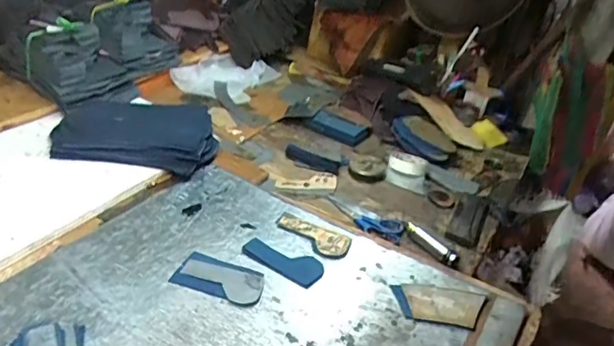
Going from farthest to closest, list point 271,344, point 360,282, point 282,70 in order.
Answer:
point 282,70
point 360,282
point 271,344

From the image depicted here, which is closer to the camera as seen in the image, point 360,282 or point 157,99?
point 360,282

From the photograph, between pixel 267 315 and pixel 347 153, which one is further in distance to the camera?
pixel 347 153

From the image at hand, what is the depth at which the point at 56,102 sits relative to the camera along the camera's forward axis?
1.039 meters

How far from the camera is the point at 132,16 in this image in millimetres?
1202

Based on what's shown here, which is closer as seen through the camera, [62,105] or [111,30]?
[62,105]

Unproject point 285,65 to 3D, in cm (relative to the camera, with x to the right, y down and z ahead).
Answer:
(-6.5, -31.9, 143.3)

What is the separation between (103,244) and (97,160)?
21.4 cm

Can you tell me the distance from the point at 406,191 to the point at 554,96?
517mm

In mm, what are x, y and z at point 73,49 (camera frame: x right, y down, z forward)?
(-499, -263, 1031)

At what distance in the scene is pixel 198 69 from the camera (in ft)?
4.344

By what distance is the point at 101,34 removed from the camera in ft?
3.759

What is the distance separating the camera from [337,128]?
3.896ft

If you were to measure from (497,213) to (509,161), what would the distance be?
23.1 centimetres

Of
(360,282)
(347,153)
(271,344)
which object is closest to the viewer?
(271,344)

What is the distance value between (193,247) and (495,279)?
0.803 meters

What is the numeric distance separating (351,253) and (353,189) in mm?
225

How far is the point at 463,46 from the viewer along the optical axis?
4.551 feet

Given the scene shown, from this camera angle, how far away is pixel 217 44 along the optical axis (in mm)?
1335

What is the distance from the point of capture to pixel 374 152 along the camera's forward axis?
1.099 m

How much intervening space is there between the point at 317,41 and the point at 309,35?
4.0cm

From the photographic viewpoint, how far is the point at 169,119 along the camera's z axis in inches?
36.85

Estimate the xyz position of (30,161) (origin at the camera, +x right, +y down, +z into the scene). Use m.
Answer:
(-0.516, -0.021, 0.898)
